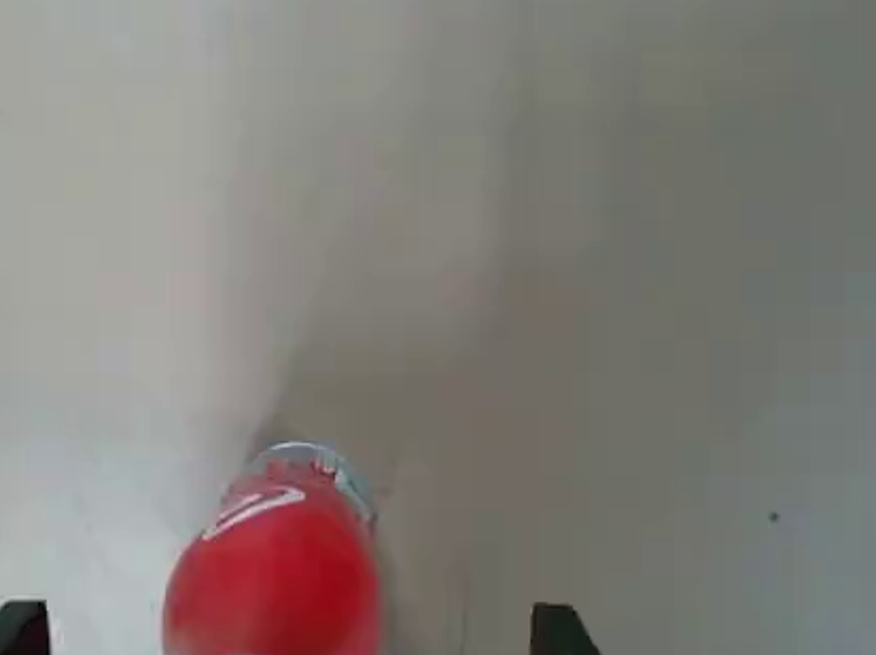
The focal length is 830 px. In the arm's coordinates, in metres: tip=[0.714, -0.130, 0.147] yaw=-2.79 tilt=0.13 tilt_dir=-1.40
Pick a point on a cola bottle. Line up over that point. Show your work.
Cola bottle: at (272, 613)
Where the gripper would land: (295, 617)
Error right in the picture ≈ -0.005 m
Error up in the picture ≈ 0.002 m
Picture right, in the arm's axes = (cos(yaw), sin(yaw)) = (cos(-2.79), sin(-2.79)) = (-0.939, -0.344)
Picture up, in the arm's axes = (-sin(yaw), cos(yaw)) = (0.344, -0.939)
Move = error right × picture right + error up × picture up = -0.005 × (-0.939, -0.344) + 0.002 × (0.344, -0.939) = (0.005, 0.000) m
New position = tip + move = (0.714, -0.130) + (0.005, 0.000) = (0.719, -0.130) m
Distance to move = √(0.005² + 0.000²) = 0.005 m
Lined up before moving (within 0.02 m)? 0.005 < 0.02, so yes
